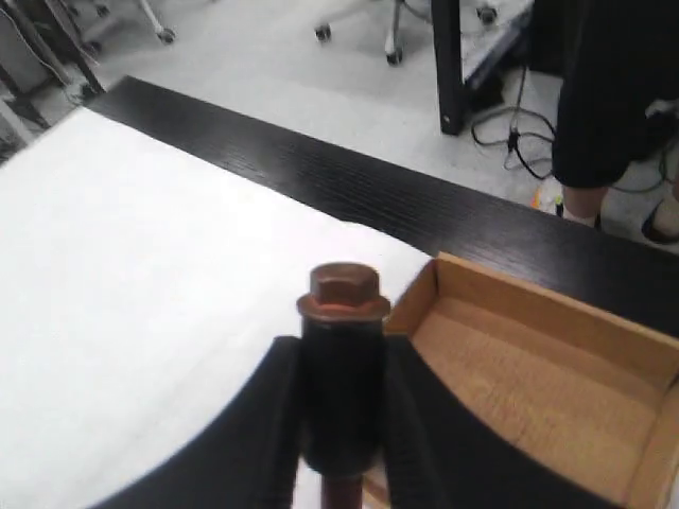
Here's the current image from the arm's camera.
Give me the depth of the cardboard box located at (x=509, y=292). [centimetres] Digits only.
35.9
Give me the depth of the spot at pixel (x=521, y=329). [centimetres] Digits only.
36.7
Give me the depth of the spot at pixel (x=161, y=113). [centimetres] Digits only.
70.8
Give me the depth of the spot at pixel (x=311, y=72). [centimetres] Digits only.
210.2
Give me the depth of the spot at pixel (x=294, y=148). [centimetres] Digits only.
63.1
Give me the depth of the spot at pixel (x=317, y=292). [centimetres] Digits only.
10.8
